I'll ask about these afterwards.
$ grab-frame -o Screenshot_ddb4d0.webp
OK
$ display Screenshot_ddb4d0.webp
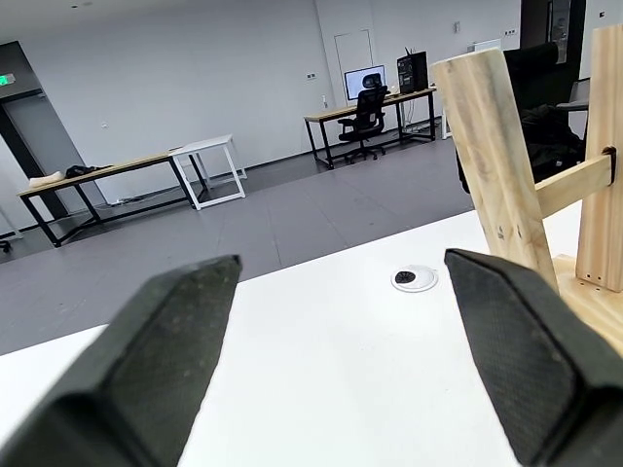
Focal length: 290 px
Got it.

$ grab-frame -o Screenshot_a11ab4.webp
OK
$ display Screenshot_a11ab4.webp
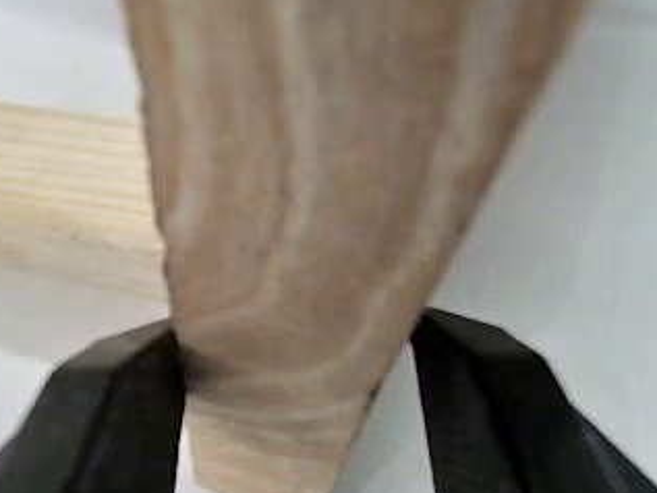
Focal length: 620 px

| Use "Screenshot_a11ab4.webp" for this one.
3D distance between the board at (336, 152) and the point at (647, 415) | 12.4 centimetres |
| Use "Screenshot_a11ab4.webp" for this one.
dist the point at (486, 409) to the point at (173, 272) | 3.9 centimetres |
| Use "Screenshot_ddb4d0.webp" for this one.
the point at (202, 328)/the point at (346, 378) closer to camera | the point at (202, 328) |
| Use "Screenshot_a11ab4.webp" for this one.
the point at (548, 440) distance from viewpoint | 6.4 centimetres |
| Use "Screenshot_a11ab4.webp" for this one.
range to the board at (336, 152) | 6.0 centimetres |
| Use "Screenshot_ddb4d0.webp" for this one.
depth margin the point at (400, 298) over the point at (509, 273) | 31.2 centimetres |
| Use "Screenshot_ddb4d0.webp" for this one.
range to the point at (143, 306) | 6.0 centimetres |
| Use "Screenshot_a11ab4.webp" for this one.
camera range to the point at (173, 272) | 7.5 centimetres |
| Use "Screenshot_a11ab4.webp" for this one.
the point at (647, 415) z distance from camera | 14.9 centimetres |
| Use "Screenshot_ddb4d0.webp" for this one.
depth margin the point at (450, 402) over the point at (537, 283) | 18.4 centimetres |
